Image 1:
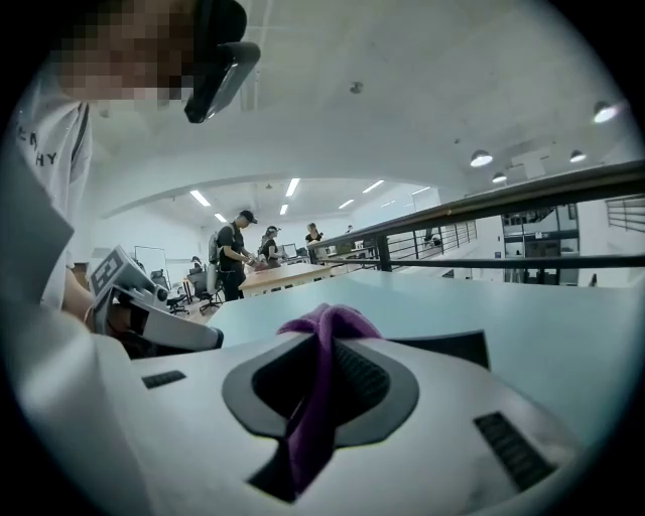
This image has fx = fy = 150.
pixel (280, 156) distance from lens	2.12 metres
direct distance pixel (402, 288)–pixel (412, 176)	3.80 metres
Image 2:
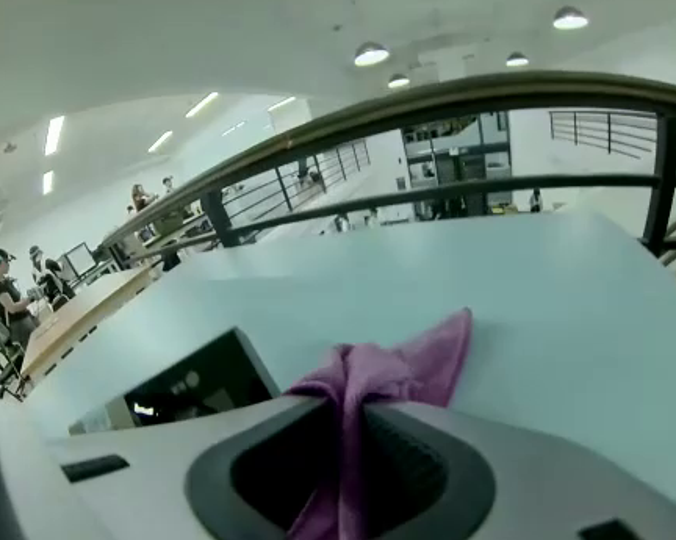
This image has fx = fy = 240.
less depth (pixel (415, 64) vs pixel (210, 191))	Pixel (210, 191)
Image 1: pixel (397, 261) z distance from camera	0.83 metres
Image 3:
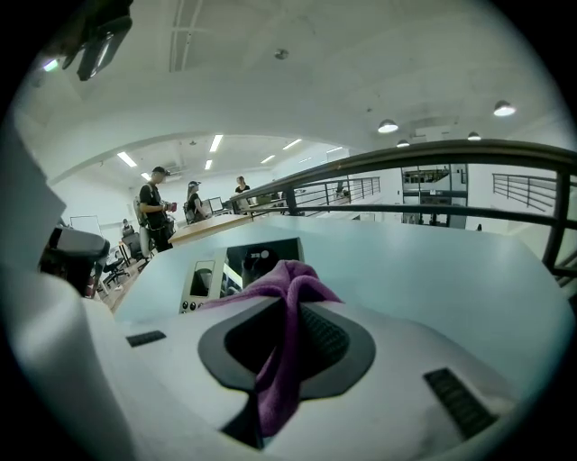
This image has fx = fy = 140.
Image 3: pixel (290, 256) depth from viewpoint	0.14 metres
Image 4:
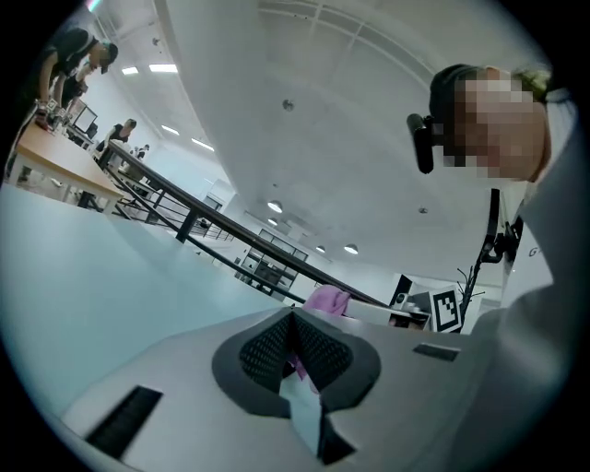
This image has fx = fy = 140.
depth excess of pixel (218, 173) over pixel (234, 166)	1.51 metres
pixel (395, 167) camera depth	2.35 metres
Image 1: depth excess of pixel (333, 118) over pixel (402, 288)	1.73 metres
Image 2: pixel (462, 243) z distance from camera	0.37 metres
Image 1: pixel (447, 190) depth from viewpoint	4.17 metres
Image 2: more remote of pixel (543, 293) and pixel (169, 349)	Pixel (169, 349)
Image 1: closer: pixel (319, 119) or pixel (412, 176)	Pixel (319, 119)
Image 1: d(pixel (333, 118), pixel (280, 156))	1.27 metres
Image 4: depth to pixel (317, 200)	4.64 metres
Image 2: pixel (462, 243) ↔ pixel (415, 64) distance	6.67 metres
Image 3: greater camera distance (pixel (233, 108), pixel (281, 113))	Pixel (281, 113)
